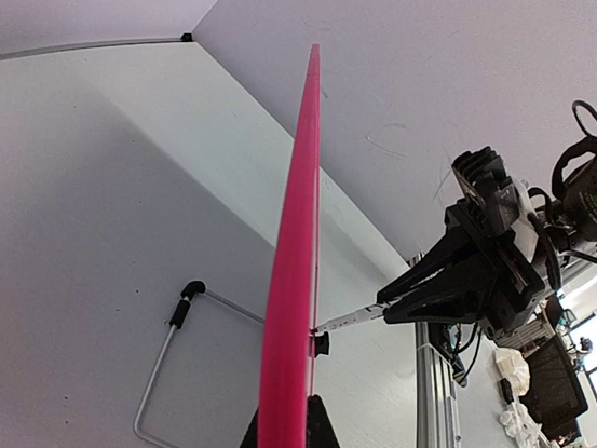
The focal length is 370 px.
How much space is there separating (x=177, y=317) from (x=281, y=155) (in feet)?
1.39

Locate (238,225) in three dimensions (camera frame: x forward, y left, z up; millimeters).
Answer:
(437, 72, -1)

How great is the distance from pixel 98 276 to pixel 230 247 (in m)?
0.17

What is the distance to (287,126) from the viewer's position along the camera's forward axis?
2.532 feet

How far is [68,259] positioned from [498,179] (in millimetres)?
302

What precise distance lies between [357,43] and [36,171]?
0.62 meters

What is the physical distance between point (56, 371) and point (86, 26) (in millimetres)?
477

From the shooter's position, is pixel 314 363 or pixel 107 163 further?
pixel 314 363

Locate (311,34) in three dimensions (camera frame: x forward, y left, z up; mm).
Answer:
(682, -28, 387)

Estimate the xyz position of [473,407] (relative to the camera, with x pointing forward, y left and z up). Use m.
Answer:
(0.596, -0.341, -0.353)

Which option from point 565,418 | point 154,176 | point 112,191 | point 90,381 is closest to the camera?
point 90,381

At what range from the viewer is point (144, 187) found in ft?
1.17

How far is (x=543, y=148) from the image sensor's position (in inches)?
25.81

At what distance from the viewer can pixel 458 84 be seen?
656 mm

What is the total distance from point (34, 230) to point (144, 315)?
0.11m

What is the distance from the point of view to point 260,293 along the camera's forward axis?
393mm

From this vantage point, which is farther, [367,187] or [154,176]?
[367,187]

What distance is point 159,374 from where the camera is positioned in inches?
9.82

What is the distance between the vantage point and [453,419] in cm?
50.8

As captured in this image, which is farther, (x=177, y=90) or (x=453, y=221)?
(x=177, y=90)

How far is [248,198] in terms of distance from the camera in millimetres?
493

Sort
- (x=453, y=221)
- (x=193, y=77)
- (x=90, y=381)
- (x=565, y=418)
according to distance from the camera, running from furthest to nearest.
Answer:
1. (x=565, y=418)
2. (x=193, y=77)
3. (x=453, y=221)
4. (x=90, y=381)

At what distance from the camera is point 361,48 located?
2.208ft
